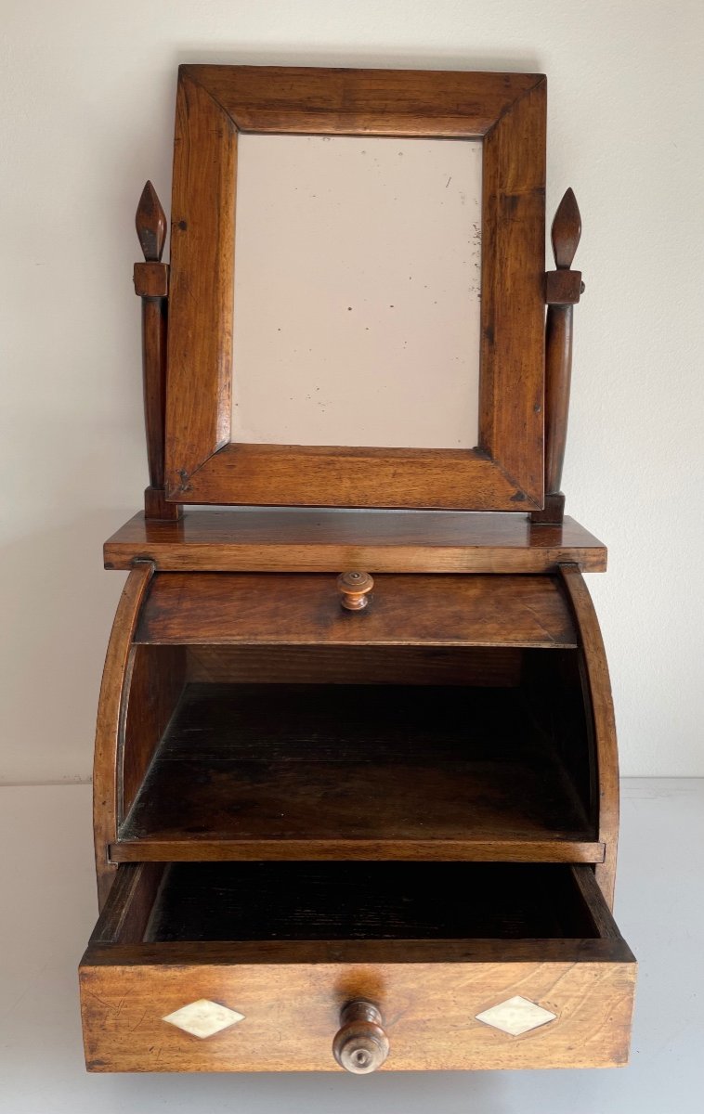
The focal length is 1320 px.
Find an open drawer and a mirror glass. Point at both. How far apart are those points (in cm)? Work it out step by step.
Open drawer: pixel (347, 952), depth: about 62.8 cm
Mirror glass: pixel (358, 291), depth: about 81.4 cm
Difference across the image: about 35.2 cm
Depth difference = 81.4 - 62.8 = 18.6 cm
Distance = sqrt(difference across the image^2 + depth difference^2) = sqrt(35.2^2 + 18.6^2) = 39.8 cm
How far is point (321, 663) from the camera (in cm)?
91.5
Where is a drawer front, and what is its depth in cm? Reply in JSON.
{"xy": [321, 995], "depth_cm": 62.5}
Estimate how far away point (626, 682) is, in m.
0.965
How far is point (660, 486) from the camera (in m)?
0.918
